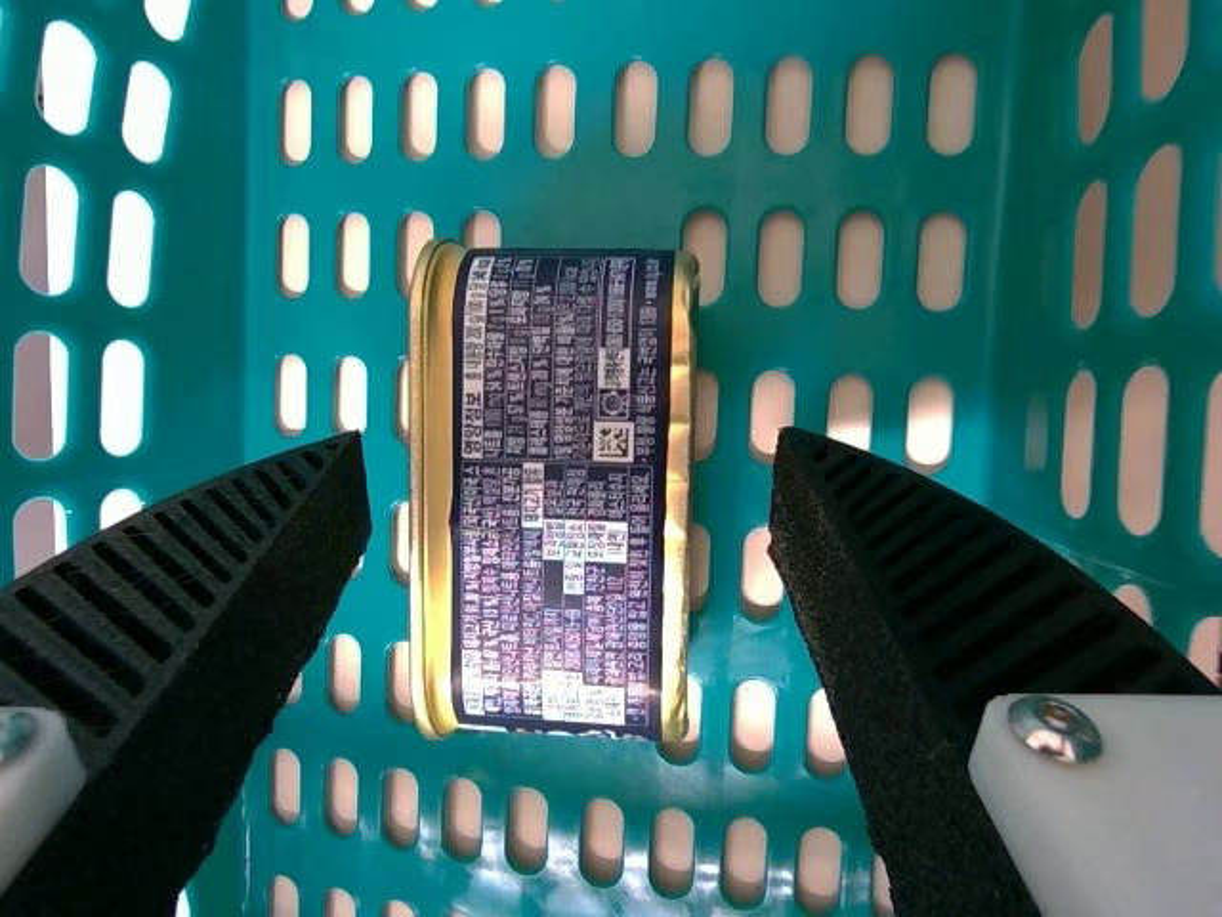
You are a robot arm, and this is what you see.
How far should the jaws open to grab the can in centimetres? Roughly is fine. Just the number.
5
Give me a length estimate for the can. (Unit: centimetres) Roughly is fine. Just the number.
9
